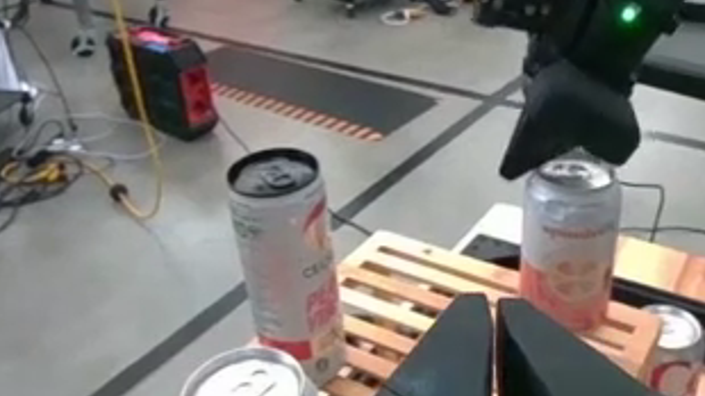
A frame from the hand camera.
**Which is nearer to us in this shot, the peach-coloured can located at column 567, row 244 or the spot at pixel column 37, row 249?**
the peach-coloured can located at column 567, row 244

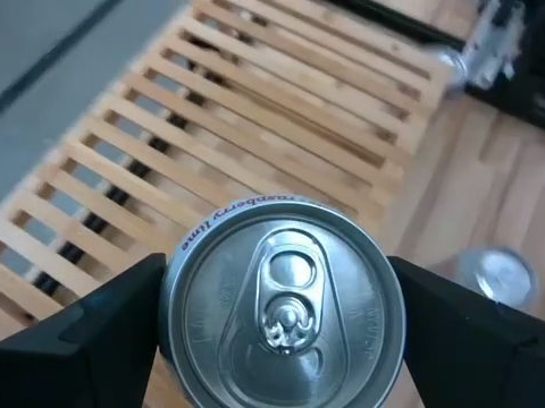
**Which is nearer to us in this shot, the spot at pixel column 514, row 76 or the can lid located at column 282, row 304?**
the can lid located at column 282, row 304

